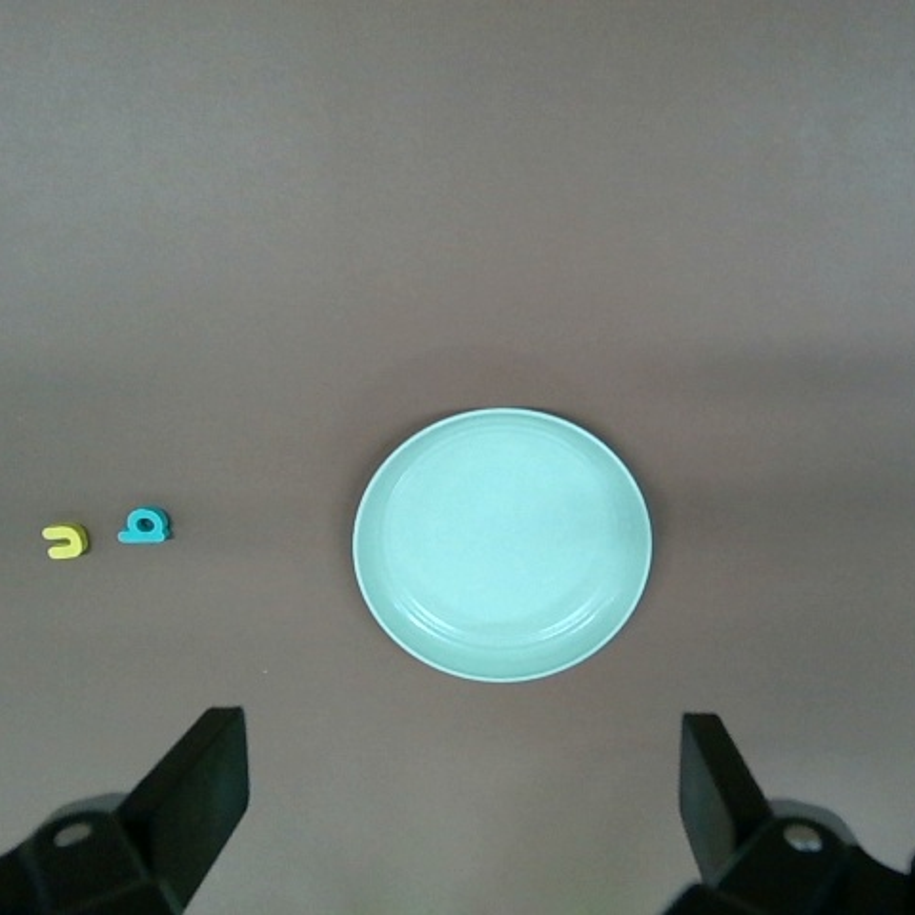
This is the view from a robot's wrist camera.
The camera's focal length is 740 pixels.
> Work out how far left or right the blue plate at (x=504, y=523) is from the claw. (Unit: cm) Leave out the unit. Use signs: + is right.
0.4
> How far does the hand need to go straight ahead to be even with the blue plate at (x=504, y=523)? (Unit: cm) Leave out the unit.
34.3
